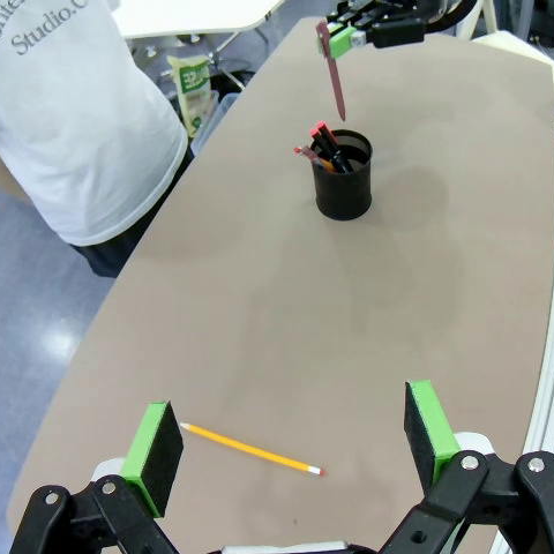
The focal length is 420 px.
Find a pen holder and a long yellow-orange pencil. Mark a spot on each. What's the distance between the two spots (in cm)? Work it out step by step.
Pen holder: pixel (343, 193), depth ≈ 54.1 cm
Long yellow-orange pencil: pixel (196, 429), depth ≈ 48.0 cm
Difference across the image ≈ 34.9 cm
Depth difference = 54.1 - 48.0 = 6.1 cm
Distance = √(difference across the image² + depth difference²) = √(34.9² + 6.1²) = 35.4 cm
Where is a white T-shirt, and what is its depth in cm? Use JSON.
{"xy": [40, 75], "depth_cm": 50.4}
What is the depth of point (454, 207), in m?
0.57
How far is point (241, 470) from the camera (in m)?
0.46
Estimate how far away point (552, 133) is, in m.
0.61
